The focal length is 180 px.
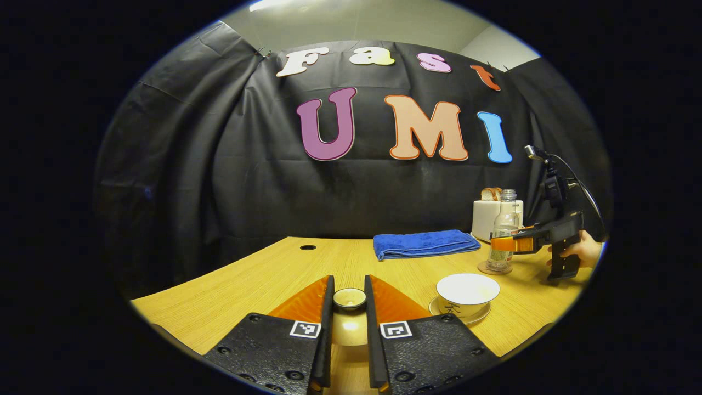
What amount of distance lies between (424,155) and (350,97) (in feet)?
1.191

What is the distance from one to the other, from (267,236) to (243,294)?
45.3 cm

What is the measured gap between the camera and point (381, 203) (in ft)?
2.103

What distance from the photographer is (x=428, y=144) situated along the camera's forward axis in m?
0.601

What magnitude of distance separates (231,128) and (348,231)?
2.175 ft

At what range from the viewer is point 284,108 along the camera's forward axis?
65.4cm

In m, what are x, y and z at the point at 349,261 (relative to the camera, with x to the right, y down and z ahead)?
(-0.001, 0.182, 0.437)

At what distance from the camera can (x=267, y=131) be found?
639 millimetres

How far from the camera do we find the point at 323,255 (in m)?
0.485

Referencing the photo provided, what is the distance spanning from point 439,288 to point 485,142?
75.4cm

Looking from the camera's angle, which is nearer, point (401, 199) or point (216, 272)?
point (216, 272)

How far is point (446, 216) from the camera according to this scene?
61.4 cm

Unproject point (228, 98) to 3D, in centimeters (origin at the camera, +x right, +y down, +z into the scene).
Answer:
(-51.1, -48.9, 48.3)

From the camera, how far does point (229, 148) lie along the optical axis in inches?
20.40

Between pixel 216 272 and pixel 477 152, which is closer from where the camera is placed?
pixel 216 272

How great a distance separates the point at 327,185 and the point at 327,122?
0.916 feet

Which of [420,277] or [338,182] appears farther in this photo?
[338,182]

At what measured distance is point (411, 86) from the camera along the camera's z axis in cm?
59.6

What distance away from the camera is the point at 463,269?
0.307 m

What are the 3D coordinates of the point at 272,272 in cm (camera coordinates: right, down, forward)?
(-17.1, 18.2, 33.3)

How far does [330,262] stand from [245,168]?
19.63 inches
